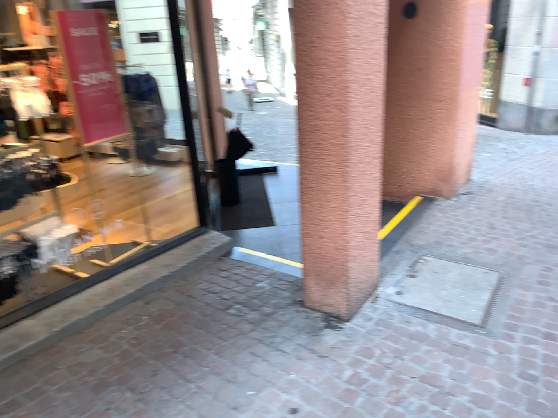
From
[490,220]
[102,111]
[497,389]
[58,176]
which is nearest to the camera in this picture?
[497,389]

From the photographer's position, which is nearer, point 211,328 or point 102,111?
point 211,328

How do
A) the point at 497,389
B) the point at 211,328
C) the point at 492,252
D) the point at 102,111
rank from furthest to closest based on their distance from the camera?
1. the point at 492,252
2. the point at 102,111
3. the point at 211,328
4. the point at 497,389

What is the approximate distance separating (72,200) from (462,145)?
3.73 m

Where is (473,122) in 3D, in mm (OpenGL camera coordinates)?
(1965, 864, -4566)

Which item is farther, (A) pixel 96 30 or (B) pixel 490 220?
(B) pixel 490 220

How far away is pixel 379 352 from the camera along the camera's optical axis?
2383 millimetres

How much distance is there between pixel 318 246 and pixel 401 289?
2.55 ft

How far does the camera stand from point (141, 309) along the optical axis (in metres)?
2.77

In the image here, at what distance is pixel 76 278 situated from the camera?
9.20 ft

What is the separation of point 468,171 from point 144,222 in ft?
11.2

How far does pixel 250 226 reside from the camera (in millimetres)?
4688

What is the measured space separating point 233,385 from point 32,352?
41.0 inches

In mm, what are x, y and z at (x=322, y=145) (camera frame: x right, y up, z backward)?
(251, 330, -2402)

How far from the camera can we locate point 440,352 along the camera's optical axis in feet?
7.81

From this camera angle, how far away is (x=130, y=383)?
2158 mm

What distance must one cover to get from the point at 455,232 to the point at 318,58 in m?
2.31

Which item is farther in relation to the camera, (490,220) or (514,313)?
(490,220)

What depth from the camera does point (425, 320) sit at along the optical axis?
268cm

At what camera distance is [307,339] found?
8.18ft

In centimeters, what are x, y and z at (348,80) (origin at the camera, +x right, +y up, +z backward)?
(35, 60, -216)

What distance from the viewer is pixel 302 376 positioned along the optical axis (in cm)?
220

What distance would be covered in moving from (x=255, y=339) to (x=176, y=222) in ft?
8.70
